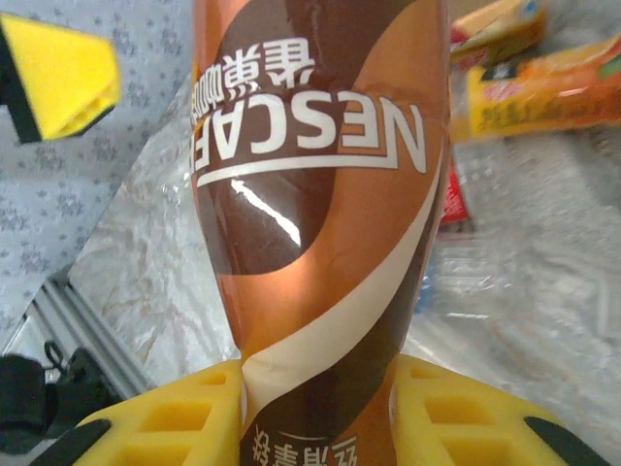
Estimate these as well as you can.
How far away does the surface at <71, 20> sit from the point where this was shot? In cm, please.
The depth of the surface at <71, 20> is 57.7 centimeters.
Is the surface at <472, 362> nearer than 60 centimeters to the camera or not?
Yep.
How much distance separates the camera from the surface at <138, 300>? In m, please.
From where the picture was taken, the surface at <138, 300> is about 0.520 meters away.
